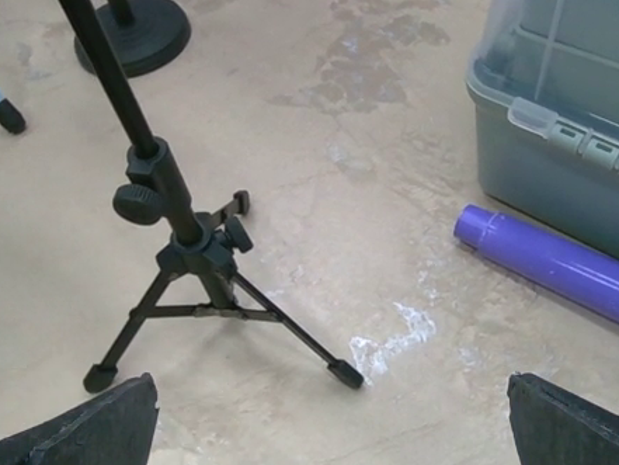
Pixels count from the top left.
How far into the scene is the point at 441,40, counting from the camera? No need to be exact.
=> 54 cm
How far into the scene is the point at 185,208, counting from the camera? No need to be exact.
=> 29 cm
How far into the scene is the point at 462,55, counting from the camera? No need to be exact.
=> 53 cm
